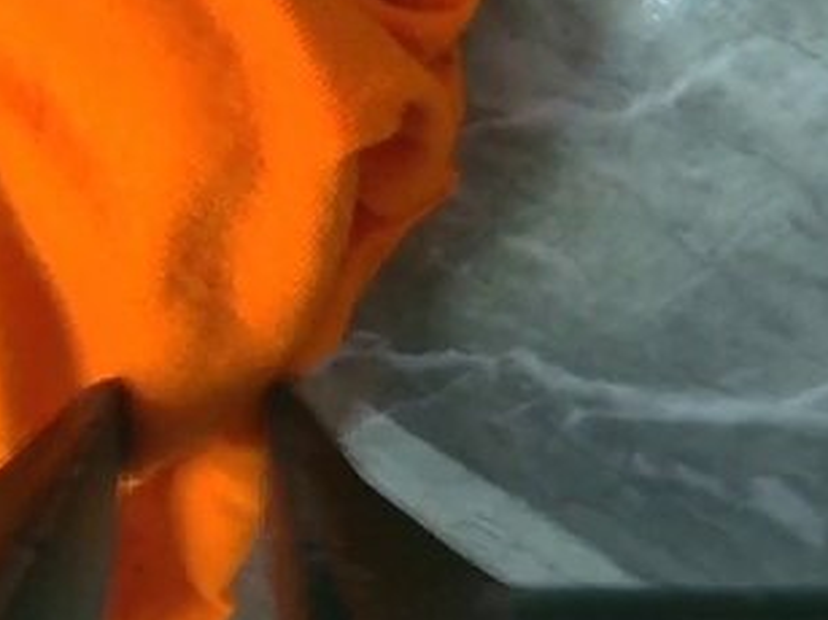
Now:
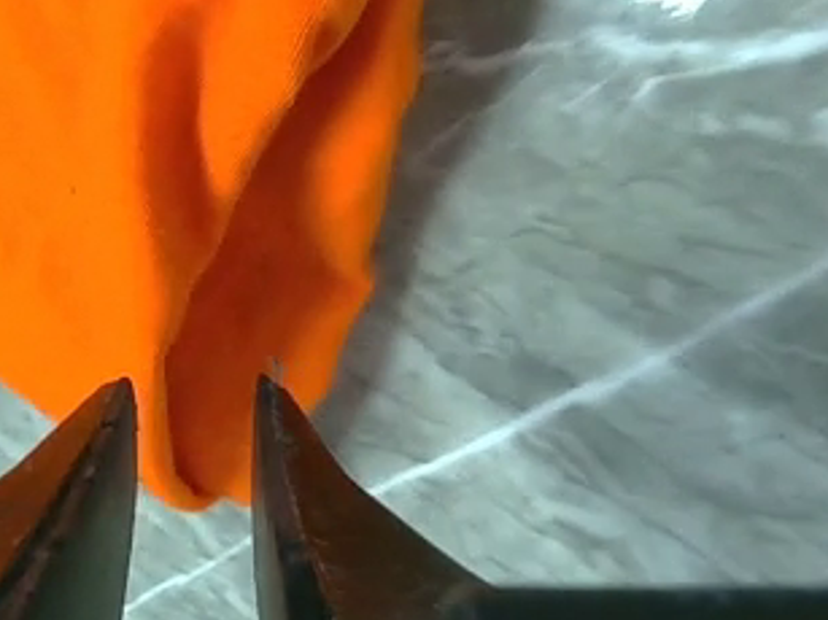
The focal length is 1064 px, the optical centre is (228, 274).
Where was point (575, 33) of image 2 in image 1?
[499, 351]
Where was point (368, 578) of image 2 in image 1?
on the gripper
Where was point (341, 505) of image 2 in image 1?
on the gripper
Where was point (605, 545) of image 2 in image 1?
out of view
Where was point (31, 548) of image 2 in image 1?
on the gripper
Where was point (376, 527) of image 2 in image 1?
on the gripper
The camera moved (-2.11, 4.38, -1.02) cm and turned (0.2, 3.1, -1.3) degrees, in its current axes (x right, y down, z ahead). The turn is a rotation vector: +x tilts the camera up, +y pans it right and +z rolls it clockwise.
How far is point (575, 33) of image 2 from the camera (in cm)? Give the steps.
Same point in image 1: (499, 351)
Lens distortion: small
With the camera's turn undone = (499, 351) rotated by (-0.2, -3.1, 1.3) degrees = (437, 359)
Disparity in y = 359 - 33 = 326 px
Pixels from centre = 359 - 274 = 85 px
Depth = (focal length * move down - pixels from centre * move ahead) / disparity = (1064 * 4.38 - 85 * (-1.02)) / 326 = (4660.32 - (-86.7)) / 326 = 4747.02 / 326 = 14.6 cm
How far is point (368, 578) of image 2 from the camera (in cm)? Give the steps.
Same point in image 1: it moves with the camera, so can't triangulate
Estimated depth ≈ 8.0 cm
